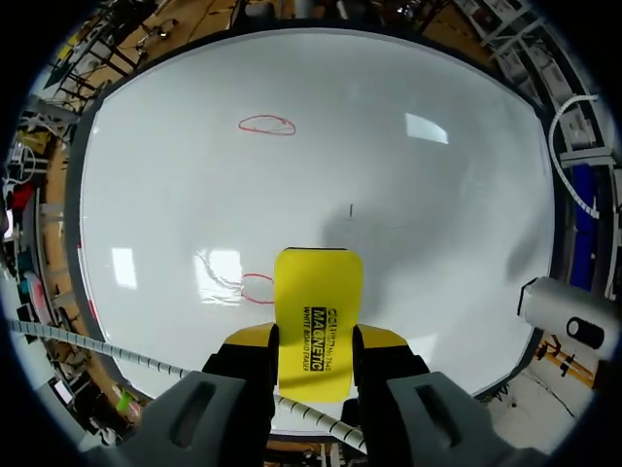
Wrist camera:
Where in the image do you see a yellow eraser, and how far from the camera (in cm)? If it isn't there, say "NOT_FOUND".
<318, 302>, 10.9 centimetres
